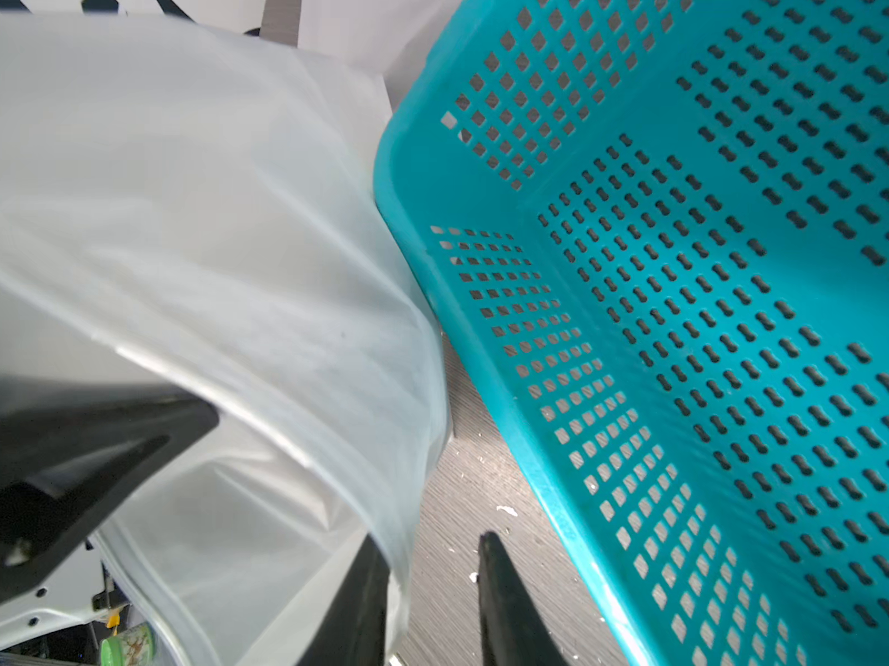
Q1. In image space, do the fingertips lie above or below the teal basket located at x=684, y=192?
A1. below

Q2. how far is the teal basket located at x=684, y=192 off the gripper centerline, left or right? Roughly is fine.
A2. right: 13 cm

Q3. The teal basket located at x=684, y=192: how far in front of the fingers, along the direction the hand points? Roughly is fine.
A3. 16 cm

